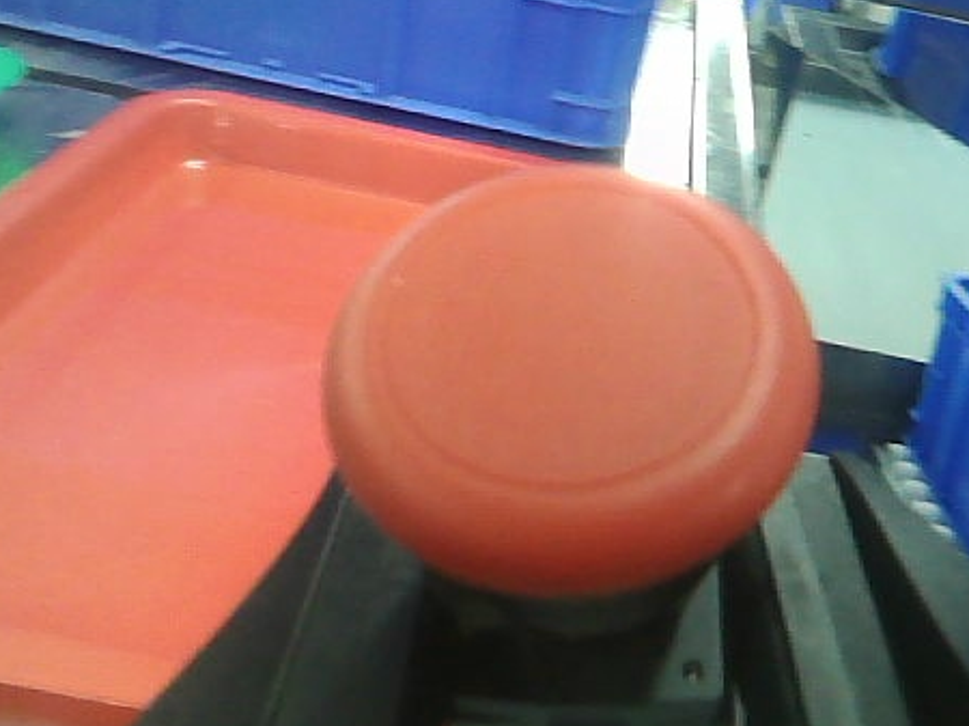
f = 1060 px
Does the red button fit in 0.6 inches of space side to side?
1. Yes
2. No
2
